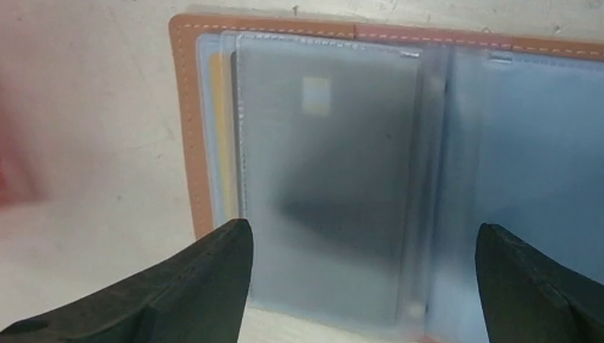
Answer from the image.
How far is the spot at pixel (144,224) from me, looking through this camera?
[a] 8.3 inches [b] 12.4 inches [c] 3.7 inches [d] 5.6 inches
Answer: a
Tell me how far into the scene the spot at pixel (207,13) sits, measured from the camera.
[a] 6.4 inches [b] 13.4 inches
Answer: a
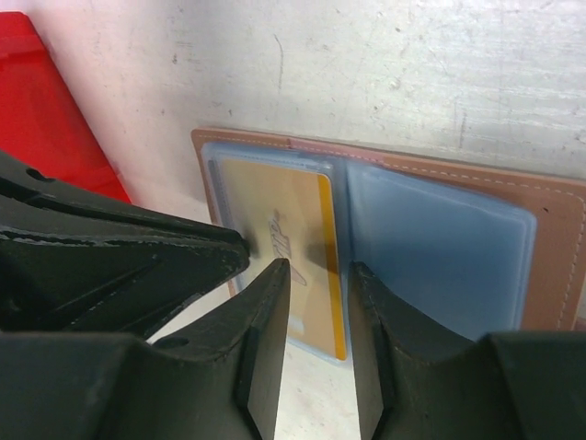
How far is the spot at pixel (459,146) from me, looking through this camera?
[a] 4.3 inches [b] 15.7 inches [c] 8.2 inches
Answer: a
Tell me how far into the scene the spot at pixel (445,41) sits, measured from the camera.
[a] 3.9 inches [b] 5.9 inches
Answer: a
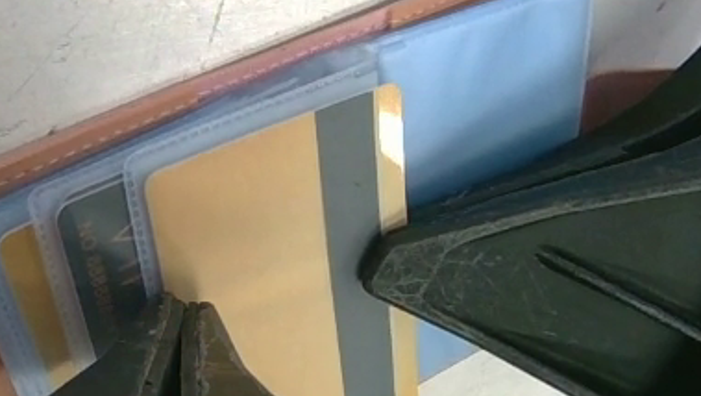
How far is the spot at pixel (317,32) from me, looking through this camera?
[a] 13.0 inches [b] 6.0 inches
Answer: b
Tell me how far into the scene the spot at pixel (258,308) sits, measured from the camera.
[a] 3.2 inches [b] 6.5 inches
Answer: b
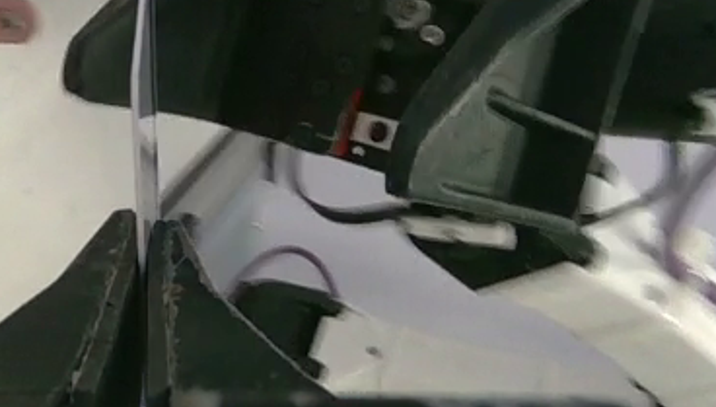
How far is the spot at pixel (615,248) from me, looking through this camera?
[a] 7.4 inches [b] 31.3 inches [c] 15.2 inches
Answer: c
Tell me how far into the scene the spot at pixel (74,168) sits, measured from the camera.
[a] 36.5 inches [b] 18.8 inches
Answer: b
